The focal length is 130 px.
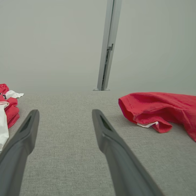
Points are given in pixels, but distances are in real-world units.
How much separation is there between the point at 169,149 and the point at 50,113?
257mm

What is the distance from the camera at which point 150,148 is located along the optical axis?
10.67 inches

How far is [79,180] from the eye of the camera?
0.195 metres

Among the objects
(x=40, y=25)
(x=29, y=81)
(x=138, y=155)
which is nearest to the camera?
(x=138, y=155)

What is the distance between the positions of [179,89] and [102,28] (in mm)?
624

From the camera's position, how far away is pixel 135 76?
877mm

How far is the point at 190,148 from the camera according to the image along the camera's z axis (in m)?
0.287

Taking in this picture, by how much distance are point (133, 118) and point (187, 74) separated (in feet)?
2.737

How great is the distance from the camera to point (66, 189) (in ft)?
0.594

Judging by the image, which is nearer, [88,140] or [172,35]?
[88,140]

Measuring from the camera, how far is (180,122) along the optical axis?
33.5cm

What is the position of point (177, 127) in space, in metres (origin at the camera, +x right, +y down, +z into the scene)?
(0.171, 0.066, 0.338)

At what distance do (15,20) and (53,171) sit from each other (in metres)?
0.687

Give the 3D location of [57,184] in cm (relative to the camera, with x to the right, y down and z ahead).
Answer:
(-5.7, 12.3, 18.2)

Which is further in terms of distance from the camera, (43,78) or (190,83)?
(190,83)

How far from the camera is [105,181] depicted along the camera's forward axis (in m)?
0.202

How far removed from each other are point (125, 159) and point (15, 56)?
2.492 feet

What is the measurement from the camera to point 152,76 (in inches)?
35.57

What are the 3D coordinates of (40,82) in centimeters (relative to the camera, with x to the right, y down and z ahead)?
(-33.6, -9.1, 73.6)

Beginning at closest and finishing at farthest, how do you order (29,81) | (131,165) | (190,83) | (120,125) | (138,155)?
1. (131,165)
2. (138,155)
3. (120,125)
4. (29,81)
5. (190,83)

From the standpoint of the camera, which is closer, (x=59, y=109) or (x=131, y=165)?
(x=131, y=165)

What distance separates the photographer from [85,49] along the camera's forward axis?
71.9cm

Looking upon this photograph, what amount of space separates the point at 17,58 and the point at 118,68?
1.881ft
